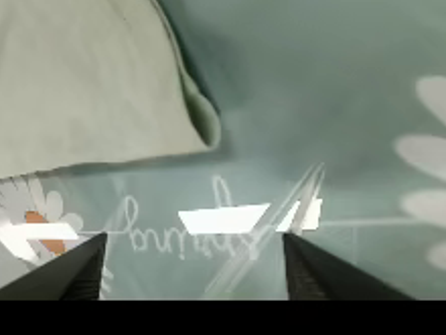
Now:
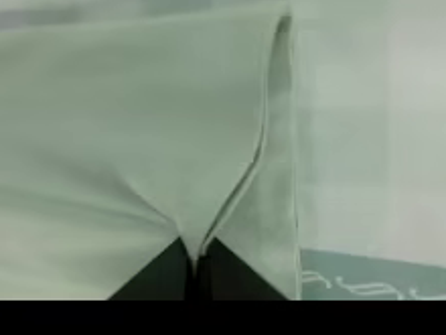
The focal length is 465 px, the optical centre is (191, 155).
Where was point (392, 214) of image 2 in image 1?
out of view
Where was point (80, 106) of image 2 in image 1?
out of view
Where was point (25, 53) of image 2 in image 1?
out of view
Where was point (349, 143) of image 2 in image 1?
out of view
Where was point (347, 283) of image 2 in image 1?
out of view
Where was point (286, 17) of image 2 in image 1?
out of view
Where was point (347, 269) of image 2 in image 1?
out of view
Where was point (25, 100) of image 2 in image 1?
out of view
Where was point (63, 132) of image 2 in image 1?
out of view
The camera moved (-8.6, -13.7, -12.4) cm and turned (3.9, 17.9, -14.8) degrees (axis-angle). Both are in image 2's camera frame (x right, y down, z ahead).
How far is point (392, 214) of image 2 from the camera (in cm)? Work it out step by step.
Same point in image 1: out of view, so can't triangulate
Estimated depth: about 24.0 cm
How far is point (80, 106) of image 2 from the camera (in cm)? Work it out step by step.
Same point in image 1: out of view, so can't triangulate
Estimated depth: about 28.1 cm
